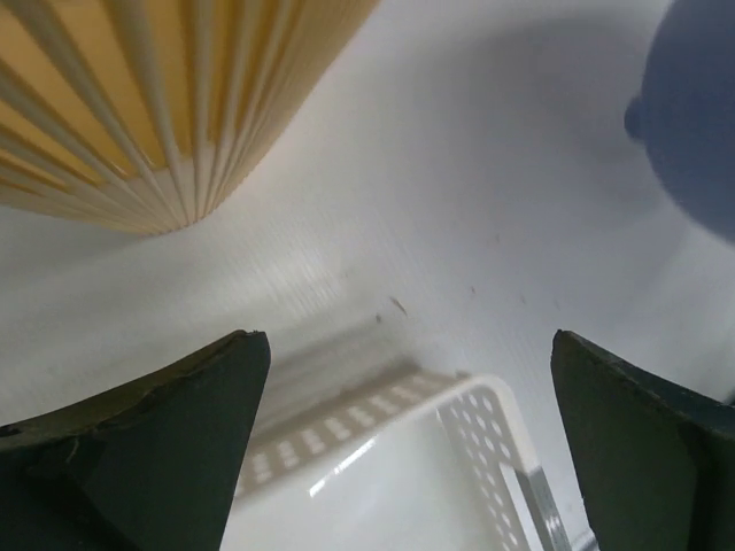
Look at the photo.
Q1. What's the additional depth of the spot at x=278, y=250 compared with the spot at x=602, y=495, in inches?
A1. 8.3 in

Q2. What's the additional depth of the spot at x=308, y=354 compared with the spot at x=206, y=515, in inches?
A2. 8.1 in

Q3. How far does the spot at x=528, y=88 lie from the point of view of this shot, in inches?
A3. 14.5 in

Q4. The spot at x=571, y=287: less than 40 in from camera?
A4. yes

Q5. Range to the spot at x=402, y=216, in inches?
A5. 13.3 in

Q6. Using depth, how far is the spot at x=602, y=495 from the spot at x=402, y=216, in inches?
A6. 9.9 in

